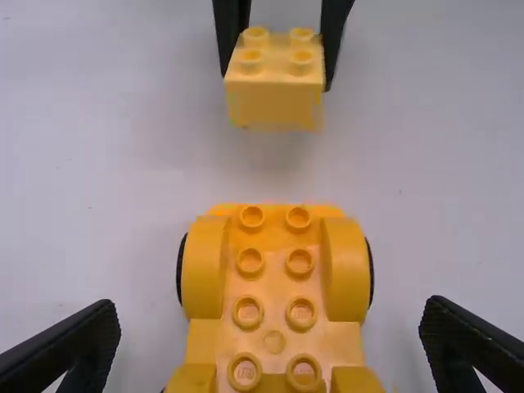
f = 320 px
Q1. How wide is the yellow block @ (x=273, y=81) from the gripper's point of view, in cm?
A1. Around 3.1 cm across.

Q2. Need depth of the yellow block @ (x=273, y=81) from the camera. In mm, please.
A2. I'd say 99 mm.

